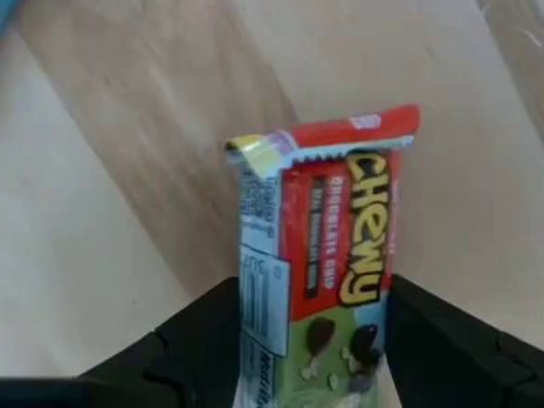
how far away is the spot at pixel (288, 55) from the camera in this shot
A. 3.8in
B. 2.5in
A

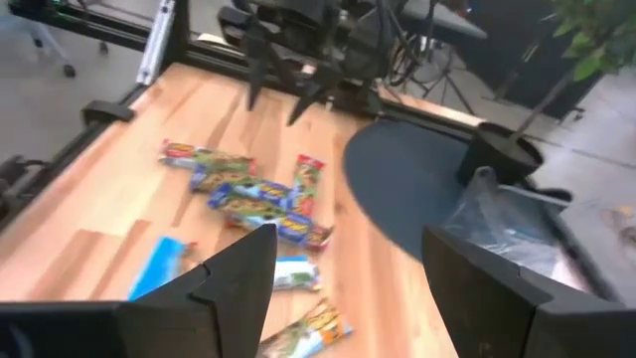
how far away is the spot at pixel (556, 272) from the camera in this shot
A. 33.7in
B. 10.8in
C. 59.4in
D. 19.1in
D

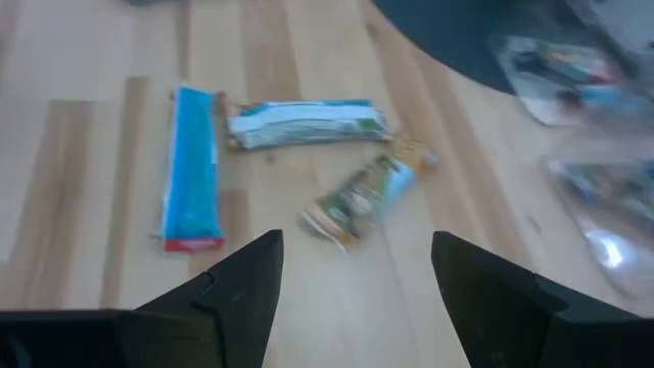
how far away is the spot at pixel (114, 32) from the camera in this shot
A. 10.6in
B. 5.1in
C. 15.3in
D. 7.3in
A

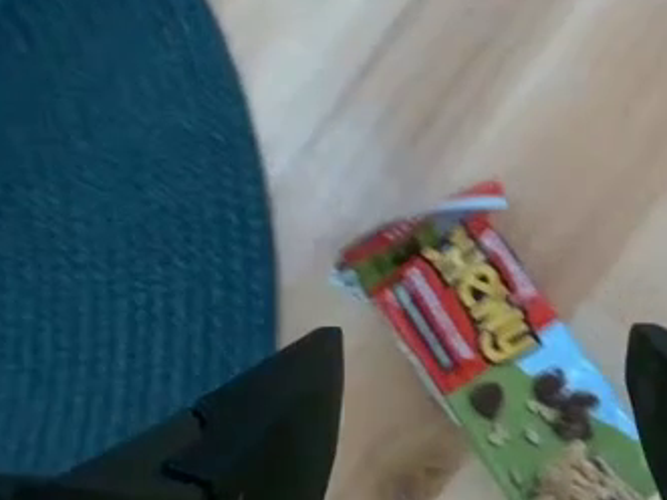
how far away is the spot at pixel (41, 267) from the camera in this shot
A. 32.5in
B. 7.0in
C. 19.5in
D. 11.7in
B

